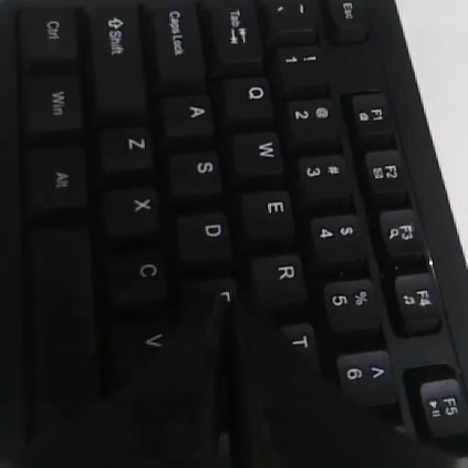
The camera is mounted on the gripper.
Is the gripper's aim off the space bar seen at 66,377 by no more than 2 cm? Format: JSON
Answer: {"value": false}
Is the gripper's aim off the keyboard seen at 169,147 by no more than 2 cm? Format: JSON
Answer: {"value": false}
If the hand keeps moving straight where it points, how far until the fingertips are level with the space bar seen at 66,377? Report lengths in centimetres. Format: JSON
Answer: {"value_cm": 1.3}
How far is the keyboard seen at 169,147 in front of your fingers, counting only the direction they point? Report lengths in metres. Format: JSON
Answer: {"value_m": 0.055}
